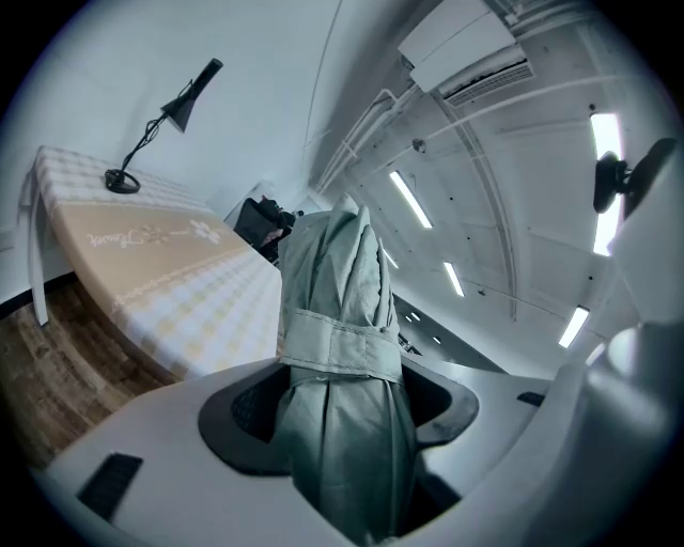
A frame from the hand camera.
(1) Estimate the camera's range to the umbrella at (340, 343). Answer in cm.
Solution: Roughly 8.2 cm.
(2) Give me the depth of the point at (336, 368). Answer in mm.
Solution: 75 mm.
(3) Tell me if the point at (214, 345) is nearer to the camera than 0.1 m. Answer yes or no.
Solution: No
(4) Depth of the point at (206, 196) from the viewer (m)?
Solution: The camera is 1.217 m from the point at (206, 196).
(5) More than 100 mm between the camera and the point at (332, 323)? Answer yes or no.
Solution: No
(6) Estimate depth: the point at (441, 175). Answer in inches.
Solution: Maybe 92.0 in.
